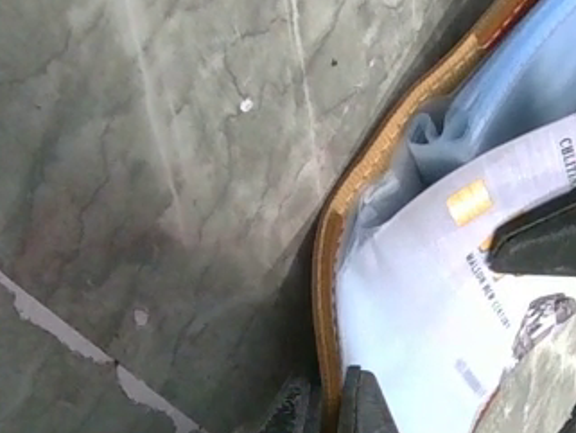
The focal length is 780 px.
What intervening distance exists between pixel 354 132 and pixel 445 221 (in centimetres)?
2.9

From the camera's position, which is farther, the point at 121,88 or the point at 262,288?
the point at 262,288

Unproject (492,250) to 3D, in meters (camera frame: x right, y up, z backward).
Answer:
(0.045, -0.008, -0.167)

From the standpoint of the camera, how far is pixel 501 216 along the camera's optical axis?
0.526 ft

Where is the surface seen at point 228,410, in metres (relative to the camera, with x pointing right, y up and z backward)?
(-0.011, -0.036, -0.142)

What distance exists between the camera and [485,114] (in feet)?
0.499

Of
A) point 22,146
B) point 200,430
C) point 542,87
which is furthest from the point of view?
point 542,87

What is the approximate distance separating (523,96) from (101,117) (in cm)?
8.9

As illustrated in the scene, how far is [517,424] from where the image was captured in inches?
9.60

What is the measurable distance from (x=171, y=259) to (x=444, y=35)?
0.235ft

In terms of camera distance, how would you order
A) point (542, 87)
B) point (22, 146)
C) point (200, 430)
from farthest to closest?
point (542, 87)
point (200, 430)
point (22, 146)

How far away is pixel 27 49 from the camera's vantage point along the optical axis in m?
0.098

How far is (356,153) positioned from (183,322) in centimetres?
4.5

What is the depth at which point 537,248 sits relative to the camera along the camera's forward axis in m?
0.163

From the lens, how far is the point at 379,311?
158 millimetres

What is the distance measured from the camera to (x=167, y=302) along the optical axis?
12.4 cm

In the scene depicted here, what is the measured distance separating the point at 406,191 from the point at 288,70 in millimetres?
41

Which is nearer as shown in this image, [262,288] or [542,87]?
[262,288]

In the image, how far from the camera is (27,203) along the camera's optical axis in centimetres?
10.4

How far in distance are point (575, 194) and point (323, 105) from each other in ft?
0.196

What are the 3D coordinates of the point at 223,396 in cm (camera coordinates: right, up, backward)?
(-1.1, -3.2, -14.0)

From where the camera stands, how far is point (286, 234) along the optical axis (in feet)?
0.456

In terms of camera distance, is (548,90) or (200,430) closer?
(200,430)
